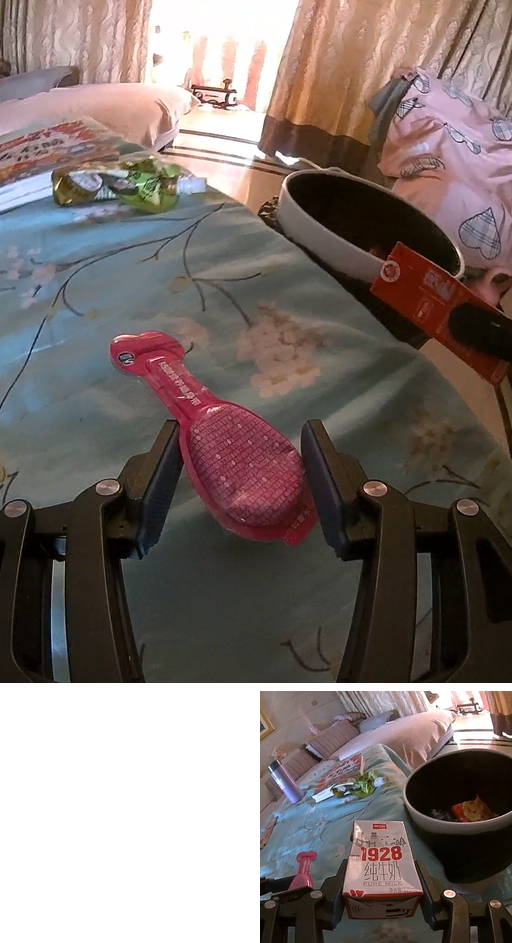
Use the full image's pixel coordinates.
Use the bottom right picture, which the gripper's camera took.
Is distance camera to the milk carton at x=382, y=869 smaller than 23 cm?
Yep
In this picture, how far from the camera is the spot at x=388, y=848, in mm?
Roughly 117 mm
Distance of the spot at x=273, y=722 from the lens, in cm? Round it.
Roughly 165 cm
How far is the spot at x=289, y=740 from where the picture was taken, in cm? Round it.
Roughly 189 cm
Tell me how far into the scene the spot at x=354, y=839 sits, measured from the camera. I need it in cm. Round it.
Roughly 12 cm
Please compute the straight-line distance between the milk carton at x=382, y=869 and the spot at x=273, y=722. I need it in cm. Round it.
Roughly 266 cm
